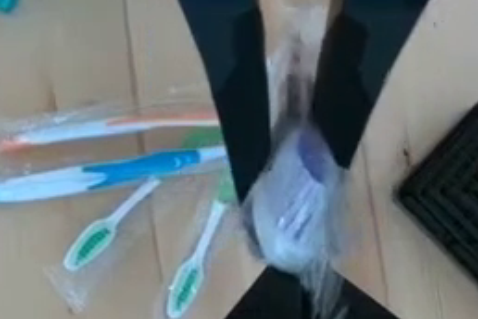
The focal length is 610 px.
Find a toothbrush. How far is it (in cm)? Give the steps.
Pixel: (99, 234)
Edge pixels: (66, 268), (157, 178)
Size in pixels = √((157 - 66)² + (268 - 178)²) = 128 px
True size ≈ 6.6 cm
Depth = focal length × true size / size in pixels = 610 × 6.6 / 128 = 31.5 cm
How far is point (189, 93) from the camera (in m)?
0.33
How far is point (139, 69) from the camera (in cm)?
32.9
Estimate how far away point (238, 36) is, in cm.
12.0
